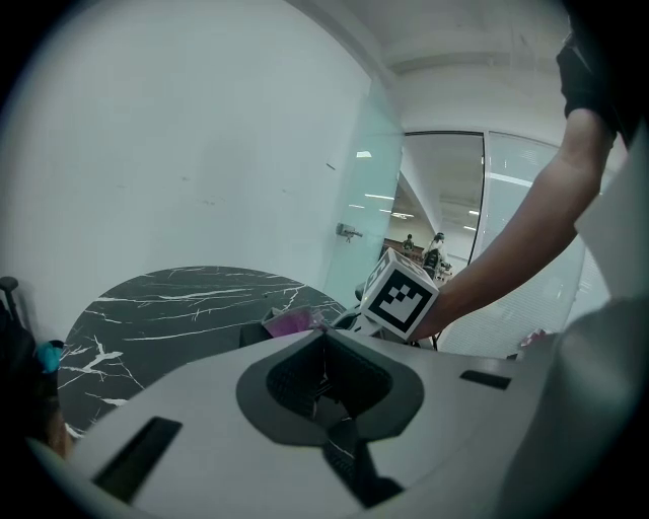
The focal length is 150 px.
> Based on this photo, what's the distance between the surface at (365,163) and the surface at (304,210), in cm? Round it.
Around 66 centimetres.
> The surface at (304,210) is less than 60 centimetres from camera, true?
No.
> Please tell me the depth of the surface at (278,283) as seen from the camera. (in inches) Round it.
Around 26 inches.
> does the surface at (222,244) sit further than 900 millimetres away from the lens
No.
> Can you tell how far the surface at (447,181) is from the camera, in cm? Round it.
Around 235 centimetres.
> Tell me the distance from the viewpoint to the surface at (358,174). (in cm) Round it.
Around 105 centimetres.
